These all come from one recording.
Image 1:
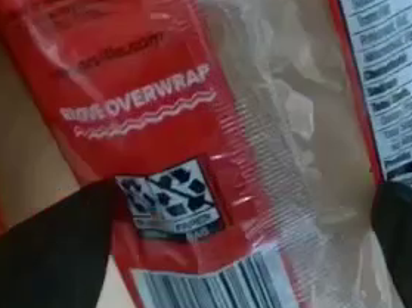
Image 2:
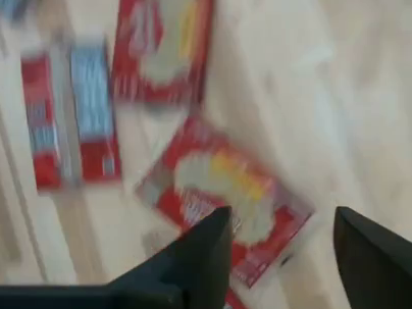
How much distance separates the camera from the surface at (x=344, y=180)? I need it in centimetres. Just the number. 31.5
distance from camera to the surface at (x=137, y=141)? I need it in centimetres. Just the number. 38.3
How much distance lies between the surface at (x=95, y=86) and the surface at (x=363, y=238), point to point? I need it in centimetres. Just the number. 37.6
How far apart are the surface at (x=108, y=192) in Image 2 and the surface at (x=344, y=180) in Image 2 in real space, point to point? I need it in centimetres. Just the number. 26.1
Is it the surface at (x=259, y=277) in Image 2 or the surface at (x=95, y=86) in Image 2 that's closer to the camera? surface at (x=259, y=277) in Image 2
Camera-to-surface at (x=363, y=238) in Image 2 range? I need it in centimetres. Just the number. 7.7
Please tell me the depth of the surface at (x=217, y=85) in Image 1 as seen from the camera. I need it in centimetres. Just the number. 9.1
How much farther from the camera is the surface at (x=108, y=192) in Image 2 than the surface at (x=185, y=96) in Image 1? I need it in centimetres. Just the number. 30.1
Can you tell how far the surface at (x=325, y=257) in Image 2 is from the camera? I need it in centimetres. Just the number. 31.8
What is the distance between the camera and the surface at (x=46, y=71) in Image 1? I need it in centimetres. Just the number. 9.1
